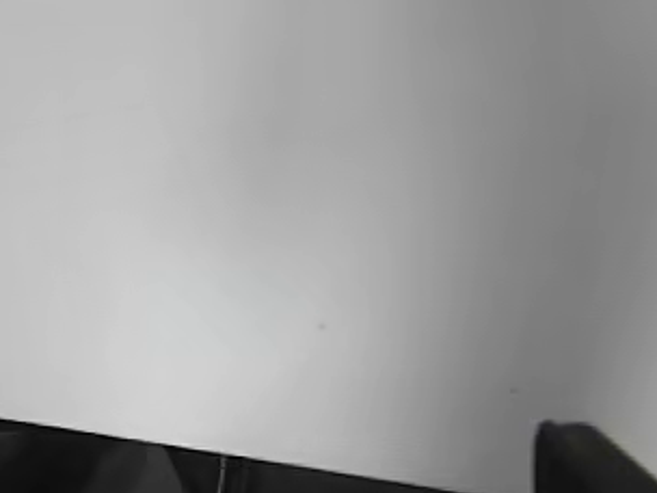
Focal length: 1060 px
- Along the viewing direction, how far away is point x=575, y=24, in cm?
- 27.7 cm
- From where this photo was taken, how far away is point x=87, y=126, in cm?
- 28.4 cm
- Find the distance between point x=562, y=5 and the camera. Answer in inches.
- 10.9 in
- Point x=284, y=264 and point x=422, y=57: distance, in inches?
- 2.6 in
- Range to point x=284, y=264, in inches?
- 11.3 in
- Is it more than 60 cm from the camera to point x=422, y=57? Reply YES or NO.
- NO
